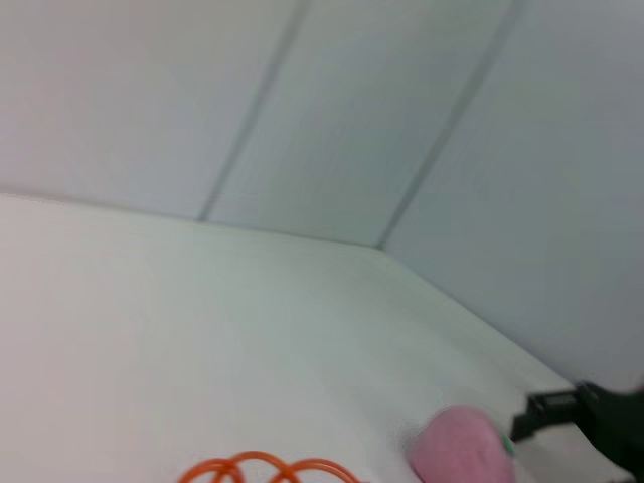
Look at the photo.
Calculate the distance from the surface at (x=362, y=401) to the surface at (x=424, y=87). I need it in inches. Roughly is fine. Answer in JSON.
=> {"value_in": 18}
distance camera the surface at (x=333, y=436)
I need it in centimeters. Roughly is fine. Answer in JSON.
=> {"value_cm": 35}
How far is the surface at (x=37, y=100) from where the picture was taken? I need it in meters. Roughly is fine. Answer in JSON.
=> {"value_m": 0.42}
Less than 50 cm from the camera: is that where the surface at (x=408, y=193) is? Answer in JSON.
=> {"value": false}
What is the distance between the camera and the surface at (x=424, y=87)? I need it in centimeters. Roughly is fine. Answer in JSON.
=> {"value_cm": 73}
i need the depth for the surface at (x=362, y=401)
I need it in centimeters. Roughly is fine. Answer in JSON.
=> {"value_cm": 41}
